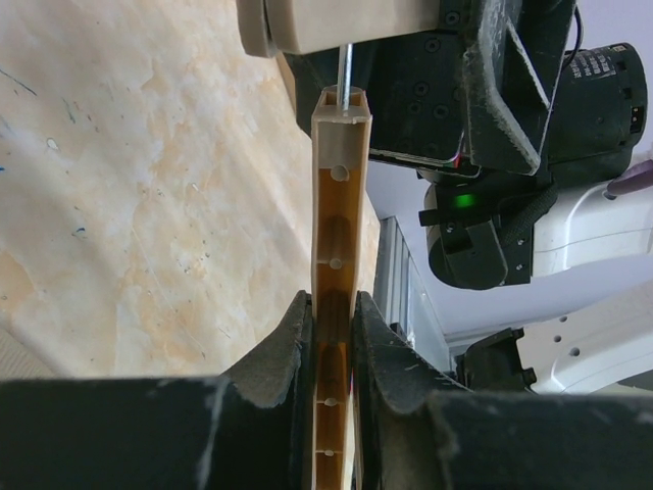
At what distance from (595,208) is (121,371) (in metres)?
0.265

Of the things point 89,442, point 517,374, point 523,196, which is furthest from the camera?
point 517,374

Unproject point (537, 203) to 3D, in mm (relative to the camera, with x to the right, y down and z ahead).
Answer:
(124, -24, 256)

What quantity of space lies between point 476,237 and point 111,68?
213 millimetres

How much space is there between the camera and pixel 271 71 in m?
0.398

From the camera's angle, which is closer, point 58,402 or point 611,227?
point 58,402

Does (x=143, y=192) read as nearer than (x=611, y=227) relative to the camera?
Yes

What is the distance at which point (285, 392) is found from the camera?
0.067 meters

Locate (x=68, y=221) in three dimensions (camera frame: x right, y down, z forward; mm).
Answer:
(-99, -9, 170)

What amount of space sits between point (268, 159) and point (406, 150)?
0.196 m

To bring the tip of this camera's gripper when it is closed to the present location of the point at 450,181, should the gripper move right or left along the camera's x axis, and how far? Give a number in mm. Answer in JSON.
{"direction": "right", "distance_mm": 72}

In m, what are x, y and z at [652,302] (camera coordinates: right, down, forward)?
(0.262, 0.046, 0.345)

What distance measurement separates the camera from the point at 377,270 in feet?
1.922

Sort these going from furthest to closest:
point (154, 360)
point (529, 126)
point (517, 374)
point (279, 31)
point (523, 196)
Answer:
1. point (517, 374)
2. point (523, 196)
3. point (154, 360)
4. point (529, 126)
5. point (279, 31)

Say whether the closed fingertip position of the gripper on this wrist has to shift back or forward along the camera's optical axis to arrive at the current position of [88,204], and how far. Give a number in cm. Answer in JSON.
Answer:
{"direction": "forward", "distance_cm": 3.2}

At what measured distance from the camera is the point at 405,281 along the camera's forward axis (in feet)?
2.163

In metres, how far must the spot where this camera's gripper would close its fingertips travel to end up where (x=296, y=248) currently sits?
0.204

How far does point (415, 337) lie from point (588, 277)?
32.4 cm

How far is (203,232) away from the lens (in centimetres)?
24.7

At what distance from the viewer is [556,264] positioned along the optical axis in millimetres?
280

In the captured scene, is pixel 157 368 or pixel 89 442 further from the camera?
pixel 157 368

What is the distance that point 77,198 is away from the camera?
0.177m

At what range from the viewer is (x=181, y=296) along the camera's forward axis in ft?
0.712

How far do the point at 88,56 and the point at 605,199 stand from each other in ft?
0.937

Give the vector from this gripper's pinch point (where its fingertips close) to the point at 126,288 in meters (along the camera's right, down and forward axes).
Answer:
(-0.088, -0.001, 0.038)

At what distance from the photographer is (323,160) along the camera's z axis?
3.67 inches

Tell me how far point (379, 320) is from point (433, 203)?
0.183 m
